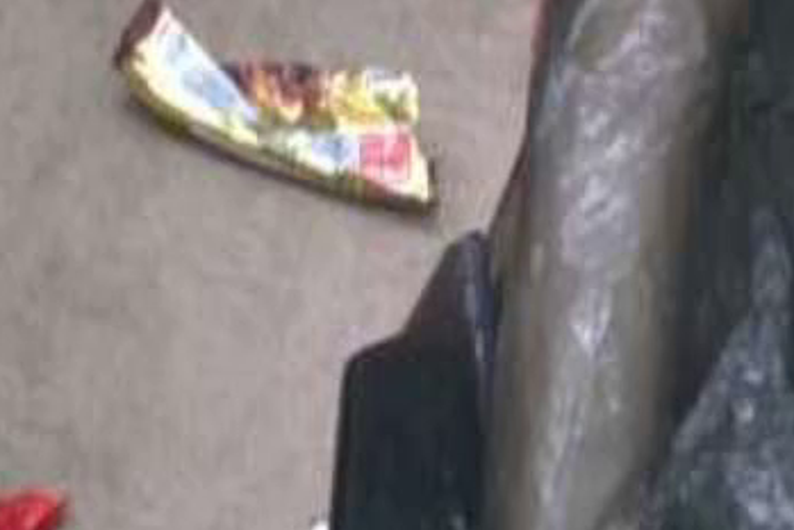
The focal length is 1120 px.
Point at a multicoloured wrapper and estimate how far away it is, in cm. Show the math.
Pixel: (333, 130)
Opposite edges: (116, 54), (420, 149)
Apparent size = sqrt((420 - 116)**2 + (149 - 54)**2) = 318 px
True size ~ 18.8 cm
Distance from the camera = focal length * true size / apparent size = 1120 * 18.8 / 318 = 66.2 cm
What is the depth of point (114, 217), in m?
0.618
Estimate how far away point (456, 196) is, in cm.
67.8
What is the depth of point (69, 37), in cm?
69.5
